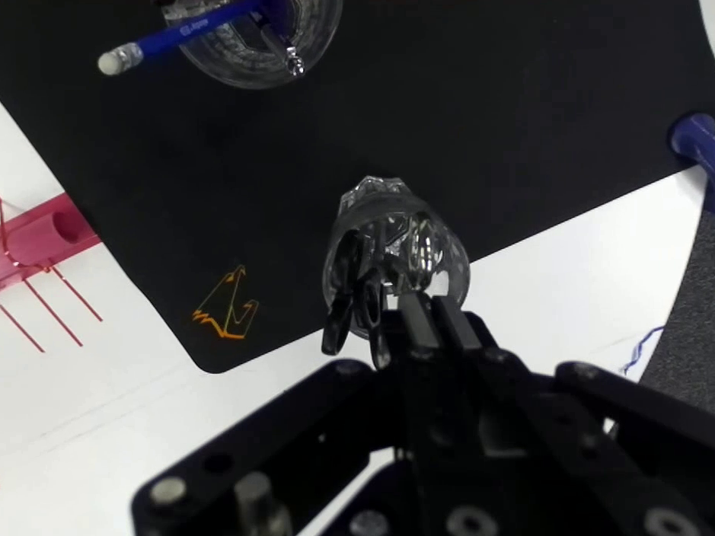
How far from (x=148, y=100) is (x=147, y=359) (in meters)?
0.212

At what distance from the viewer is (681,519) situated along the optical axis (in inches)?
2.91

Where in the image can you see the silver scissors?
(422,253)

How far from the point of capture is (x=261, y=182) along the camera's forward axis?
37.2 cm

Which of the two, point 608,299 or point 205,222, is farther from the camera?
point 608,299

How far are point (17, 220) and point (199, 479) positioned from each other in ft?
1.226

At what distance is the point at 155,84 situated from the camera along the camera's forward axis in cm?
34.2

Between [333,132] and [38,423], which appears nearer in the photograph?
[333,132]

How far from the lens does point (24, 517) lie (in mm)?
495

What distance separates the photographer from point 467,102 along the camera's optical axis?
358mm

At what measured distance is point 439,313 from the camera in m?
0.156

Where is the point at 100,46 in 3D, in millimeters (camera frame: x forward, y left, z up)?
(331, 169, 145)

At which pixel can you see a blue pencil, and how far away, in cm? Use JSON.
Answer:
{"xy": [187, 30], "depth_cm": 21.5}

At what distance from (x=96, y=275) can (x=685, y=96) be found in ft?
1.449

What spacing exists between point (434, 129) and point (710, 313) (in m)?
1.241

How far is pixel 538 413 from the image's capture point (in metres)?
0.101

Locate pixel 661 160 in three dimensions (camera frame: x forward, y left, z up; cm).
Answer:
(38.1, -21.3, 7.6)

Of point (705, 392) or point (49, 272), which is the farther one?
point (705, 392)

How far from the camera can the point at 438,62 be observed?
347 mm
